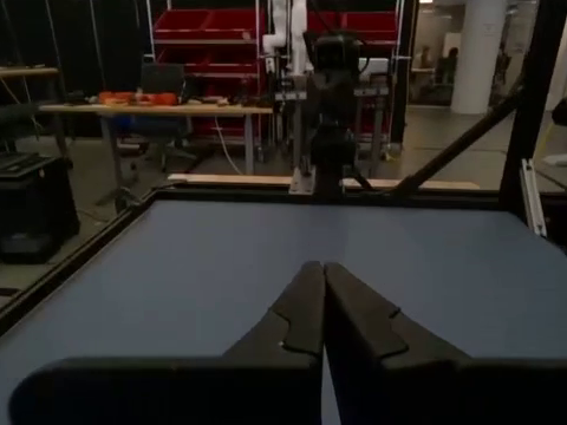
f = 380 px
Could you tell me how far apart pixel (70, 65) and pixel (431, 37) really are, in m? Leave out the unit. 4.44
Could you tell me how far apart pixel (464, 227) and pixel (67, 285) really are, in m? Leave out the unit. 0.64
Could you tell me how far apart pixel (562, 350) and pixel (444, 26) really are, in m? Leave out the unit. 5.47
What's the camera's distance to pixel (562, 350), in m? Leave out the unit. 0.39
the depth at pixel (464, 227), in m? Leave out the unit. 0.68
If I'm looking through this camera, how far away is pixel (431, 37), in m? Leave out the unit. 4.94
